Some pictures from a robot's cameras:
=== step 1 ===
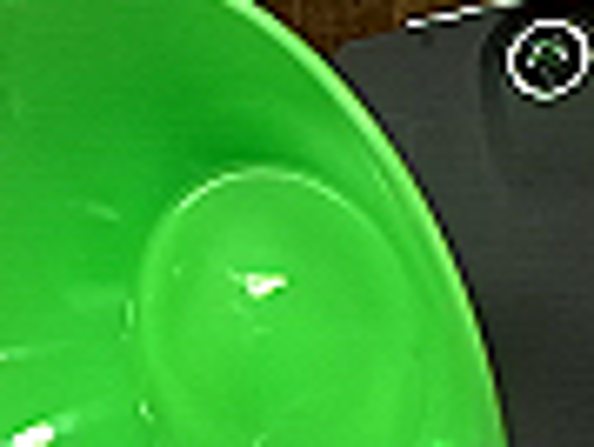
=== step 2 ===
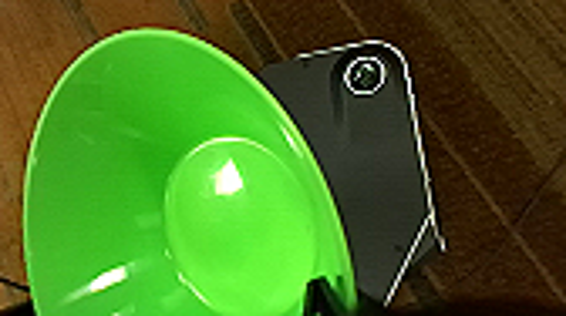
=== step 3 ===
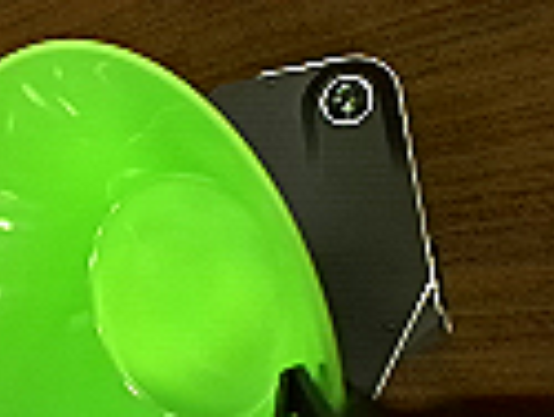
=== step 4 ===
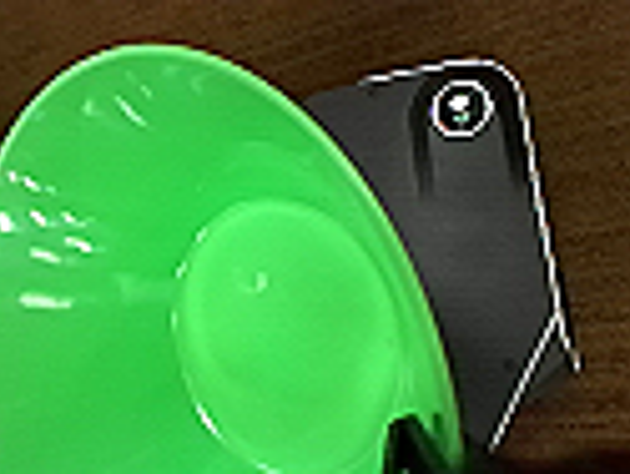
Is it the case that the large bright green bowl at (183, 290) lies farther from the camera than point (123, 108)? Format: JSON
{"result": true}
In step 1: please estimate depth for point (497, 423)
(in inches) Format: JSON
{"result_in": 4.0}
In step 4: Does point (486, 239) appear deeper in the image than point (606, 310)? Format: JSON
{"result": false}
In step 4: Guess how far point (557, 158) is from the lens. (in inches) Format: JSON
{"result_in": 25.2}
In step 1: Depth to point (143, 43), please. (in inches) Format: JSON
{"result_in": 5.8}
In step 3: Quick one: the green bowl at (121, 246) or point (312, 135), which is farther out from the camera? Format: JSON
{"result": "point (312, 135)"}
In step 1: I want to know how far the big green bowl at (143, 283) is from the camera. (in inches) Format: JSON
{"result_in": 7.5}
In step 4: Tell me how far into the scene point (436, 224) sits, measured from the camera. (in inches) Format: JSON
{"result_in": 17.3}
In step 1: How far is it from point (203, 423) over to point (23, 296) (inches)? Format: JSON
{"result_in": 2.5}
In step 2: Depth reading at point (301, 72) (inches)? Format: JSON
{"result_in": 19.6}
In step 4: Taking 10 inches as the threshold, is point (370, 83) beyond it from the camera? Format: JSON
{"result": true}
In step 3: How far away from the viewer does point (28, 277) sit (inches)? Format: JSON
{"result_in": 6.5}
